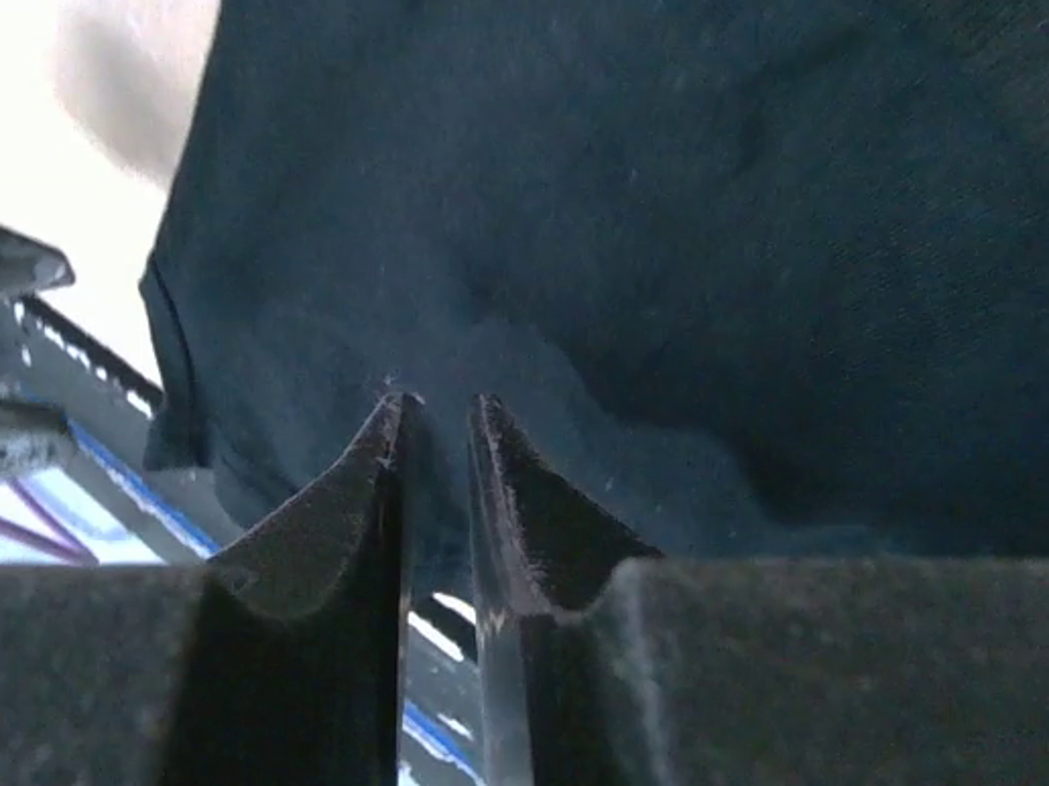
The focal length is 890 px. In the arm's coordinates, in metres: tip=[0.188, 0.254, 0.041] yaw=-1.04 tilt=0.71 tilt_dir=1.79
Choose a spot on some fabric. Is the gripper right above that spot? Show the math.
Fabric: at (724, 151)
Spot straight below the gripper: (515, 345)
Error right in the picture ≈ 0.030 m
Error up in the picture ≈ 0.049 m
Picture right, in the arm's axes = (cos(yaw), sin(yaw)) = (cos(-1.04), sin(-1.04)) = (0.506, -0.862)
Picture up, in the arm's axes = (-sin(yaw), cos(yaw)) = (0.862, 0.506)
Move = error right × picture right + error up × picture up = 0.030 × (0.506, -0.862) + 0.049 × (0.862, 0.506) = (0.057, -0.001) m
New position = tip + move = (0.188, 0.254) + (0.057, -0.001) = (0.245, 0.253) m
Length of the move = √(0.057² + (-0.001)²) = 0.057 m
Lined up (within 0.02 m)? 0.057 ≥ 0.02, so no
